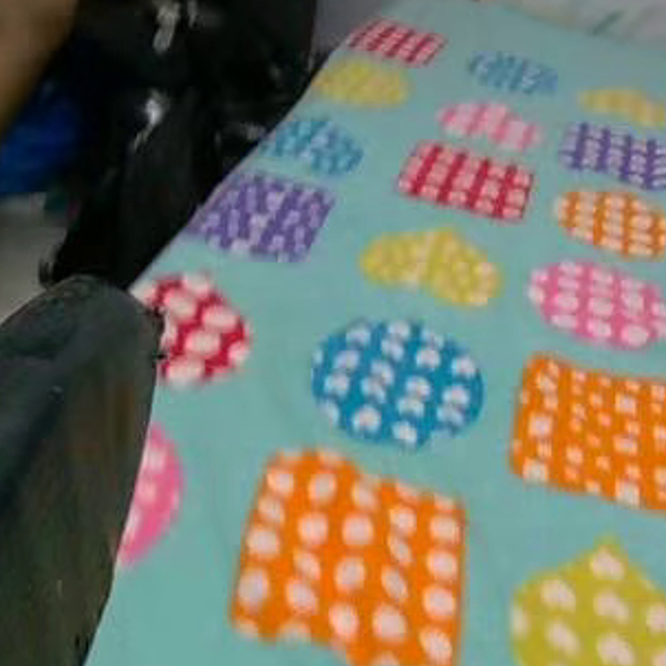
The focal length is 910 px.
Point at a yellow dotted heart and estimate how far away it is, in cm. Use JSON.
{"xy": [433, 263], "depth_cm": 77.5}
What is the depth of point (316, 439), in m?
0.576
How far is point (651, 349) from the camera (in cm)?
72.8
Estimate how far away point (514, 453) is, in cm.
60.0
